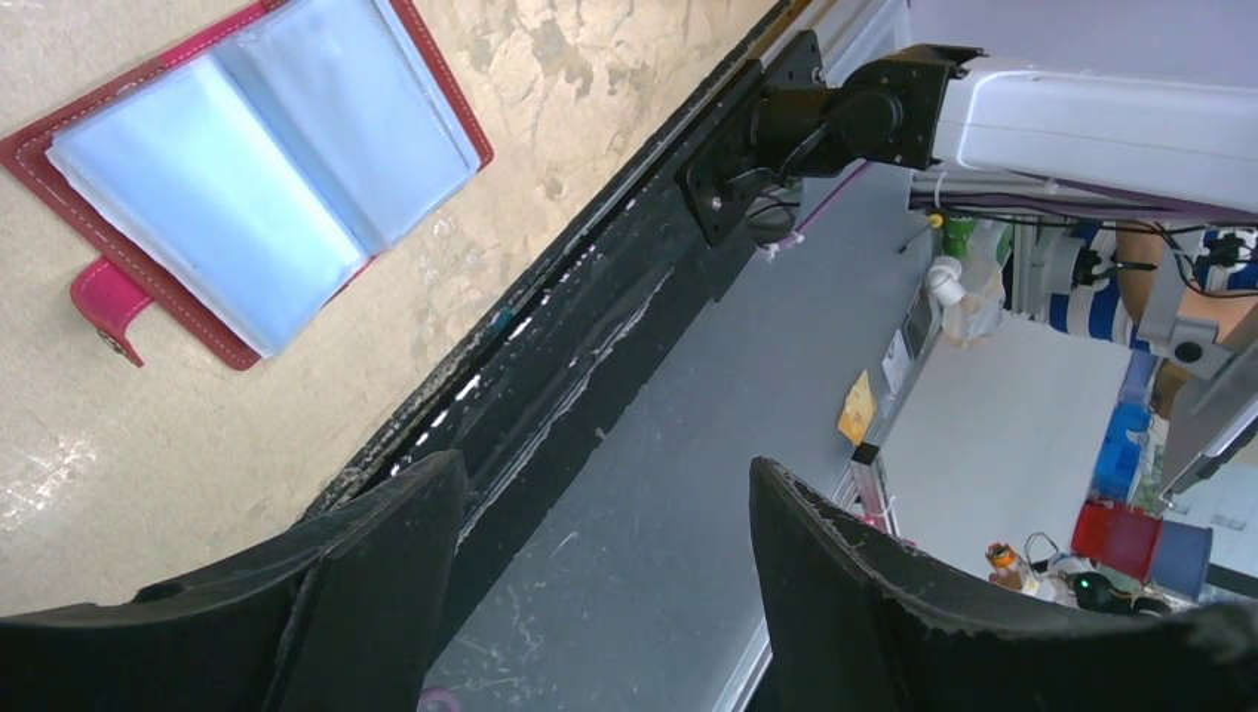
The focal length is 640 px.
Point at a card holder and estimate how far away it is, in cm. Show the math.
Pixel: (338, 141)
Endpoints: (80, 277), (451, 78)
Size in the image = sqrt((451 - 80)**2 + (277 - 78)**2) = 421 px
True size ~ 16.8 cm
Depth = focal length * true size / size in the image = 640 * 16.8 / 421 = 25.5 cm
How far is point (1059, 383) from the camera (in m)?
2.478
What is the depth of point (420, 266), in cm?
31.7
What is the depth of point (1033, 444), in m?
2.374
